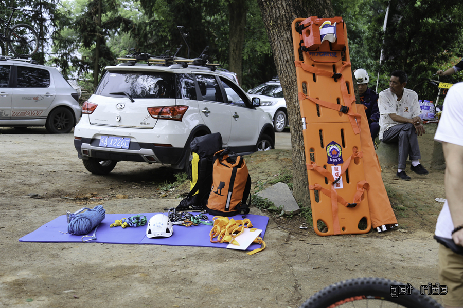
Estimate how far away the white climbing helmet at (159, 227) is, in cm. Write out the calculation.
Edges: (146, 228), (173, 228)
Physical size ≈ 26.9 cm
Size in the image = 173 - 146 = 27 px
Focal length ≈ 400 px
Distance from the camera = focal length × physical size / size in the image = 400 × 26.9 / 27 = 398.5 cm
